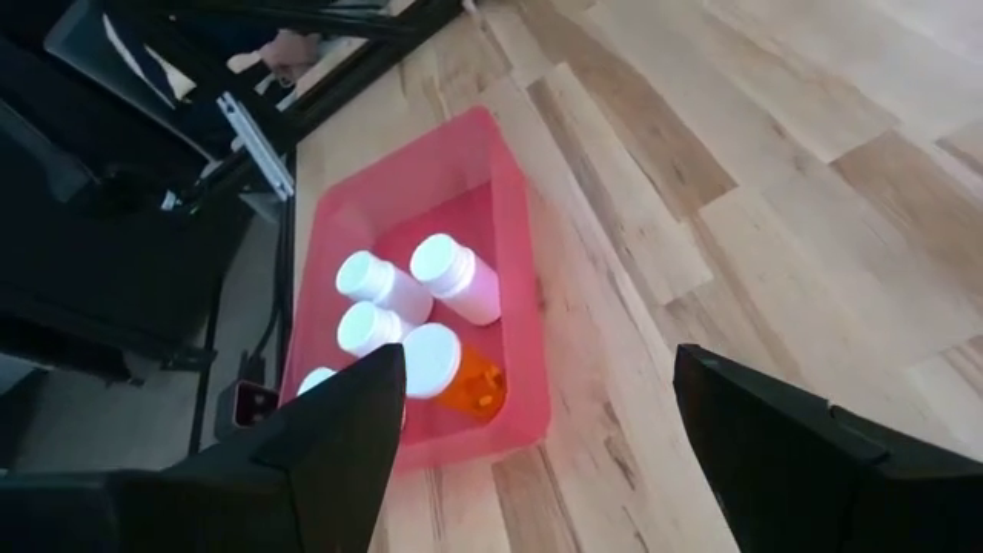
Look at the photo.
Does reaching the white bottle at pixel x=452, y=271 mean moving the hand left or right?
The answer is left.

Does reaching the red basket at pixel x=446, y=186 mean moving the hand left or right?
The answer is left.

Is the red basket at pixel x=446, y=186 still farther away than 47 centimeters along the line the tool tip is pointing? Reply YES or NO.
NO

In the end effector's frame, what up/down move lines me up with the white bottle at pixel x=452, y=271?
Move 0.054 meters down.

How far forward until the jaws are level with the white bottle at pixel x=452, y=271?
Looks like 0.208 meters.

